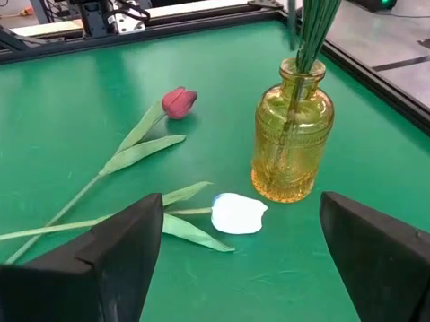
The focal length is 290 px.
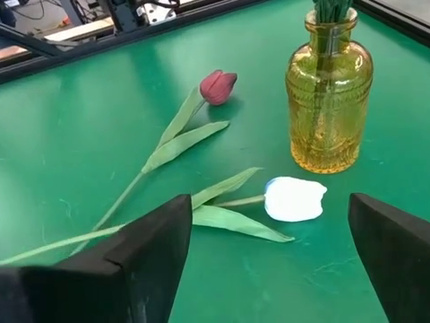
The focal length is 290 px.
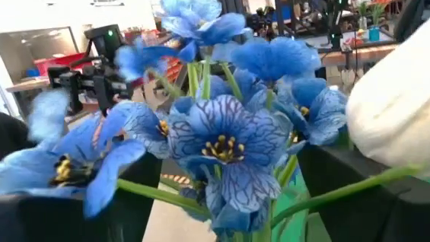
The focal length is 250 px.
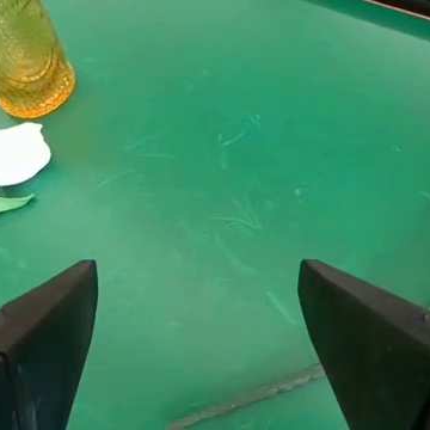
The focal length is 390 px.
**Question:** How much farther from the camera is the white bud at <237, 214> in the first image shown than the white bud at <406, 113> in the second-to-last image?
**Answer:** 7.2 inches

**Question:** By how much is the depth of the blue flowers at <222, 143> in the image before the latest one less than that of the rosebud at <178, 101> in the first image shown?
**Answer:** 10.7 inches

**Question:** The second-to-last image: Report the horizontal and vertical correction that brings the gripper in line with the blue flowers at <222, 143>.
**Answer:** Left: 0.1 inches / up: 0.4 inches

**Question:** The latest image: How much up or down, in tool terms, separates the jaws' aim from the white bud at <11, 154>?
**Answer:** Up: 0.2 inches

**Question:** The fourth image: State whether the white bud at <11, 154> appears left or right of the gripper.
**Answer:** Left

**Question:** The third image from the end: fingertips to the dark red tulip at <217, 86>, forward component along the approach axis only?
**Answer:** 9.7 inches

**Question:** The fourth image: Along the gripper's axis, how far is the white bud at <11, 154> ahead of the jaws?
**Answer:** 5.8 inches

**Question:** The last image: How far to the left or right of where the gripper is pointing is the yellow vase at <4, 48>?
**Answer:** Left: 4.2 inches

